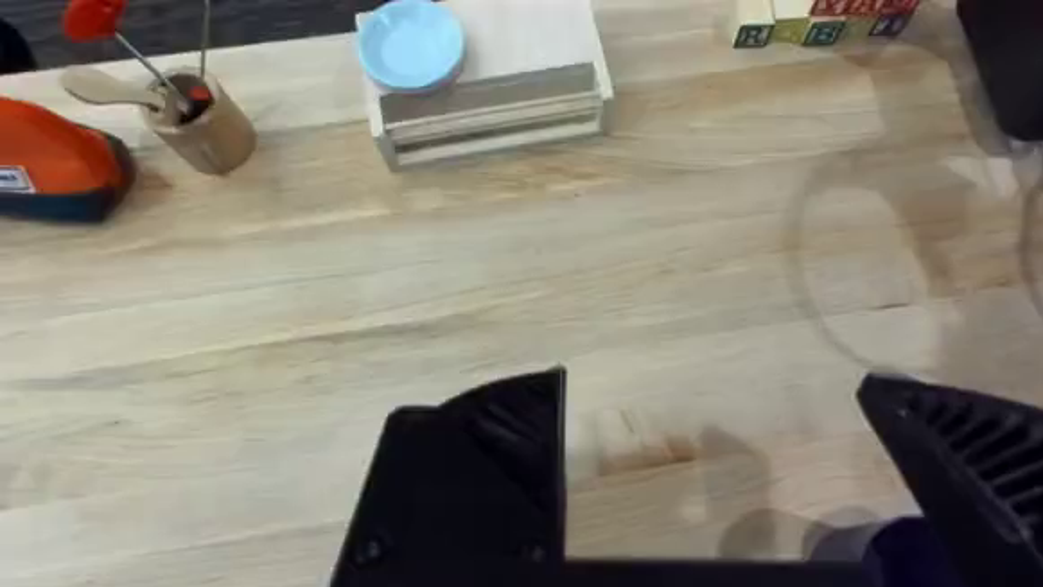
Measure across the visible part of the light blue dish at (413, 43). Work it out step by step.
Physical size ≈ 8.0 cm
Edges: (358, 46), (464, 46)
Size in the image = 464 - 358 = 106 px
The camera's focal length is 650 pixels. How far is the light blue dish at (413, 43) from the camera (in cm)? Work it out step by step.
Distance = focal length · physical size / size in the image = 650 · 8.0 / 106 = 49.1 cm
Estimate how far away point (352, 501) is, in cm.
46.4
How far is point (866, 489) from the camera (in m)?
0.47
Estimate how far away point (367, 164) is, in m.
0.54
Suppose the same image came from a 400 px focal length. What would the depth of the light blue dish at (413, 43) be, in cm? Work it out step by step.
Distance = focal length · physical size / size in the image = 400 · 8.0 / 106 = 30.2 cm
